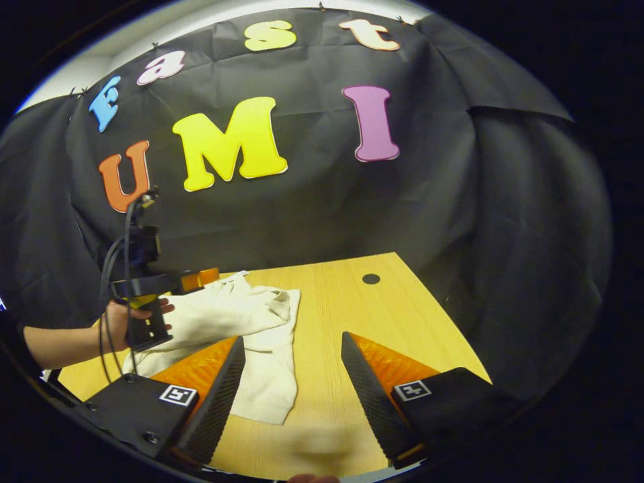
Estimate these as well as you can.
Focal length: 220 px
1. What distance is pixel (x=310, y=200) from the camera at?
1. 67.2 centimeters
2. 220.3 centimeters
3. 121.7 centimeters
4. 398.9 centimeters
1
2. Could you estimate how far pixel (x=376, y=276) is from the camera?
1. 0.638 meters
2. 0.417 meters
1
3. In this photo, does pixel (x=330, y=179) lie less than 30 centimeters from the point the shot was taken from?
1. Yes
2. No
2
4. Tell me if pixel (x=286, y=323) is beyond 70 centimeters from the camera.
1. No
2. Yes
1
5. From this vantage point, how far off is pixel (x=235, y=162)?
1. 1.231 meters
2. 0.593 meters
2
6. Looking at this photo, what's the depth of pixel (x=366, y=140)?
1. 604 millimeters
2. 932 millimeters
1
